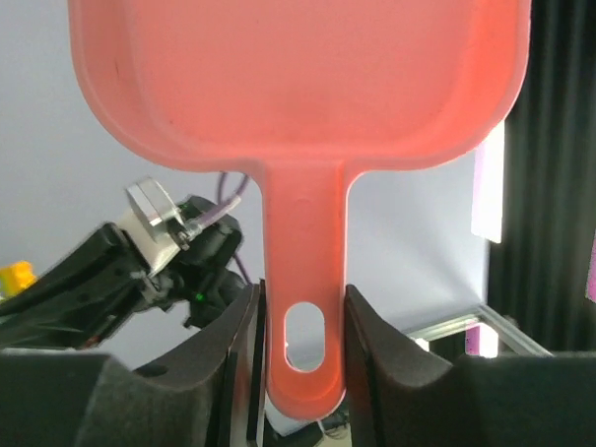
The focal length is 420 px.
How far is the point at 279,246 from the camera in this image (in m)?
0.130

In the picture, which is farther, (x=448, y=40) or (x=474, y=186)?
(x=474, y=186)

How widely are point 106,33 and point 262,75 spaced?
52 millimetres

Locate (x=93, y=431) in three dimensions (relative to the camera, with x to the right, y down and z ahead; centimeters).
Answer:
(-1.6, 1.7, 3.3)

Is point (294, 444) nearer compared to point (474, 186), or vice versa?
point (294, 444)

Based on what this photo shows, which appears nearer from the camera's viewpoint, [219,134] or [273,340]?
[273,340]

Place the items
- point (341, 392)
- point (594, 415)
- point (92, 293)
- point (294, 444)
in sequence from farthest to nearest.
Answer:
point (294, 444) > point (92, 293) > point (341, 392) > point (594, 415)

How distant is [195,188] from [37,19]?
1.108ft

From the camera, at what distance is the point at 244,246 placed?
2.712 ft

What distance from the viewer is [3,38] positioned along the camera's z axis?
2.065 feet

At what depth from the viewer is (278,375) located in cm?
13.0

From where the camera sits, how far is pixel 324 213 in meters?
0.129

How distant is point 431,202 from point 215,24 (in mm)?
830

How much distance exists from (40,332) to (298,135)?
0.301 m

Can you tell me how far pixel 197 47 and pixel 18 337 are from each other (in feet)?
0.967

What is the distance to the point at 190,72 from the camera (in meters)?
0.151

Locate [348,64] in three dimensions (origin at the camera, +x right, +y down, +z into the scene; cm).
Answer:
(1.8, -5.6, 15.0)

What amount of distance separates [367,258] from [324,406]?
0.795m

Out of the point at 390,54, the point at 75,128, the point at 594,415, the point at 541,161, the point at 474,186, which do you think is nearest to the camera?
the point at 594,415

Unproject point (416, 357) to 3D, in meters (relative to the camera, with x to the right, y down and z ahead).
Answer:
(0.022, 0.025, 0.079)

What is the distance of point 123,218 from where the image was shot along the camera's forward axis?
37.5 cm

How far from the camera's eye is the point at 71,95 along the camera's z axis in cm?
67.5

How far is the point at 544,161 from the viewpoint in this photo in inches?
91.52
